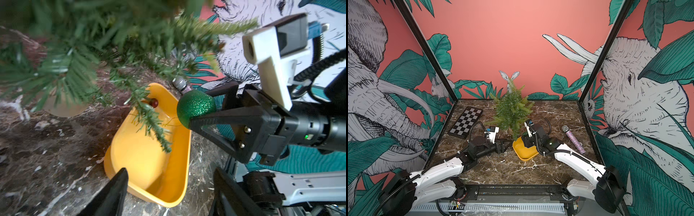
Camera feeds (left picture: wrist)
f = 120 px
- What's the distance to the yellow tray @ (149, 160) from the camera position? Report lengths in m.
- 0.281 m
- Is the gap between the camera and the glittery green ornament @ (195, 108) smaller than 0.3 m?
- Yes
- Give me the depth of point (222, 163). Report lengths in m.
- 0.498 m
- Calculate the distance from point (70, 206) to point (118, 185). Report lengths in m.
- 0.168 m
- How distant is point (282, 133) from the glittery green ornament @ (195, 108)? Report lengths in m.
- 0.084 m
- Depth of point (189, 181) from the viewer? Report lengths in m.
- 0.337 m
